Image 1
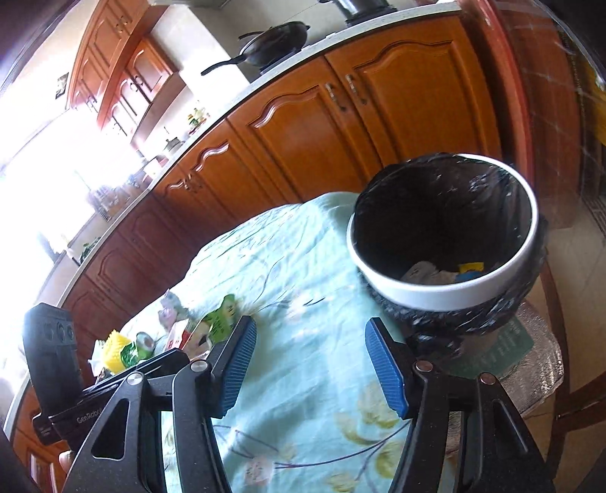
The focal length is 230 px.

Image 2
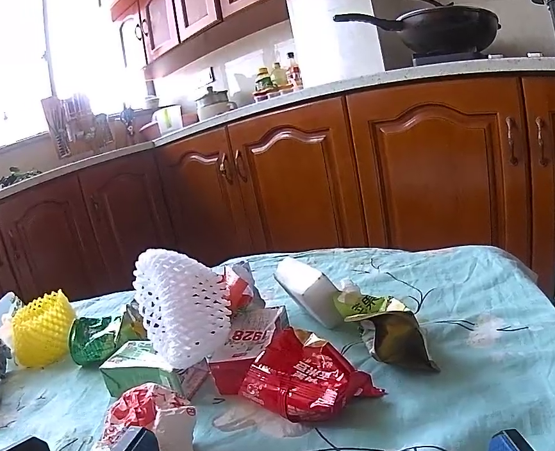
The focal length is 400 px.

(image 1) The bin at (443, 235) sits 30cm from the camera.
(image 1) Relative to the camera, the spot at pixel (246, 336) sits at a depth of 11cm.
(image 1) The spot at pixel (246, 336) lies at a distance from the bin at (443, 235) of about 30cm.
